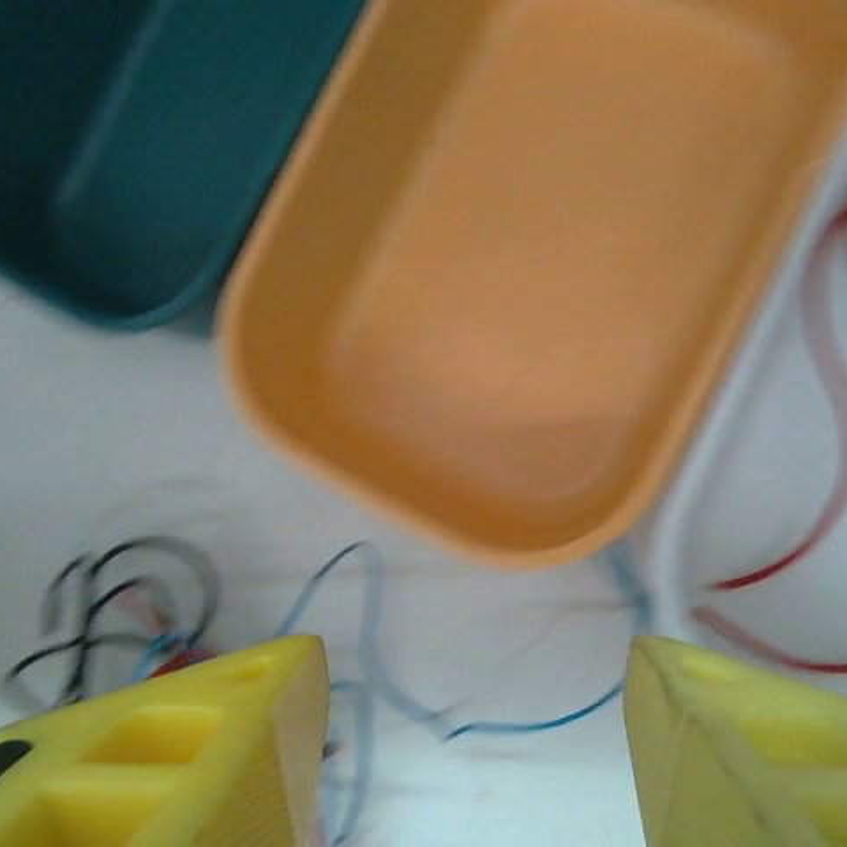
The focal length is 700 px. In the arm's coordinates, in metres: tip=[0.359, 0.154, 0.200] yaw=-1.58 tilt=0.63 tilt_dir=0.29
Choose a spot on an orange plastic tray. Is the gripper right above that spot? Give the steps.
Orange plastic tray: at (500, 274)
Where the gripper would land: (574, 571)
Error right in the image ≈ -0.029 m
Error up in the image ≈ 0.121 m
Image right, in the arm's axes = (cos(yaw), sin(yaw)) = (cos(-1.58), sin(-1.58)) = (-0.009, -1.000)
Image up, in the arm's axes = (-sin(yaw), cos(yaw)) = (1.000, -0.009)
Move = error right × image right + error up × image up = -0.029 × (-0.009, -1.000) + 0.121 × (1.000, -0.009) = (0.121, 0.028) m
Target = tip + move = (0.359, 0.154) + (0.121, 0.028) = (0.480, 0.182) m
Length of the move = √(0.121² + 0.028²) = 0.124 m
Lined up (within 0.02 m)? 0.124 ≥ 0.02, so no
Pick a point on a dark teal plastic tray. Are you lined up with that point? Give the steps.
Dark teal plastic tray: at (112, 136)
Where the gripper would land: (574, 571)
Error right in the image ≈ -0.226 m
Error up in the image ≈ 0.207 m
Image right, in the arm's axes = (cos(yaw), sin(yaw)) = (cos(-1.58), sin(-1.58)) = (-0.009, -1.000)
Image up, in the arm's axes = (-sin(yaw), cos(yaw)) = (1.000, -0.009)
Move = error right × image right + error up × image up = -0.226 × (-0.009, -1.000) + 0.207 × (1.000, -0.009) = (0.209, 0.224) m
Target = tip + move = (0.359, 0.154) + (0.209, 0.224) = (0.568, 0.378) m
Length of the move = √(0.209² + 0.224²) = 0.306 m
Lined up (within 0.02 m)? 0.306 ≥ 0.02, so no
